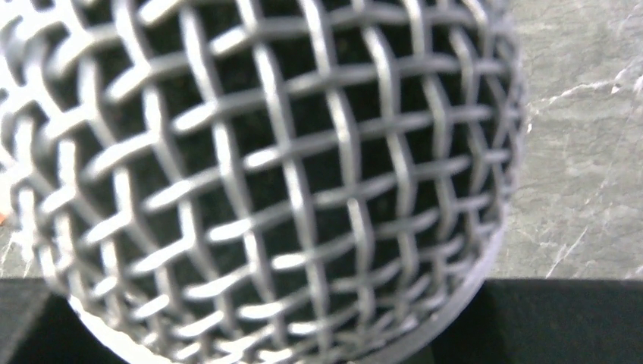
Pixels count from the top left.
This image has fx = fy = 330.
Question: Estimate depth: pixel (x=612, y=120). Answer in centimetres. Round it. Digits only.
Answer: 28

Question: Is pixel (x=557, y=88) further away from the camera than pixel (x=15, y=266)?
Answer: No

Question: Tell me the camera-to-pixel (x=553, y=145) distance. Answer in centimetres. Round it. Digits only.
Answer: 29

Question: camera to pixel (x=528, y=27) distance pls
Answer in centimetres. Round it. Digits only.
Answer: 31

